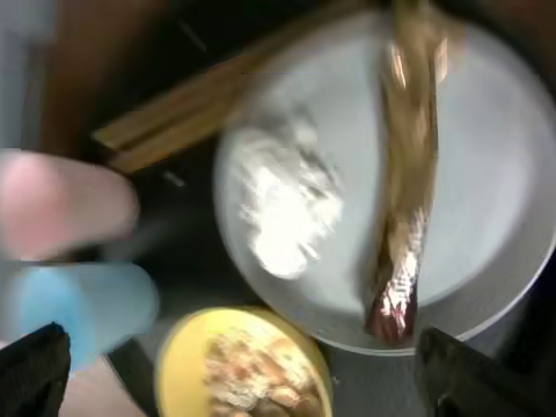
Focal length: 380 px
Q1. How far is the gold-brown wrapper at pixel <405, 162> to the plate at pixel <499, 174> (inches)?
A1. ~1.9 inches

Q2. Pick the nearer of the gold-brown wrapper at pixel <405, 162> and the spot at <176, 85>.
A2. The gold-brown wrapper at pixel <405, 162>

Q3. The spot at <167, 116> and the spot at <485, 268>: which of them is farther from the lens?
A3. The spot at <167, 116>

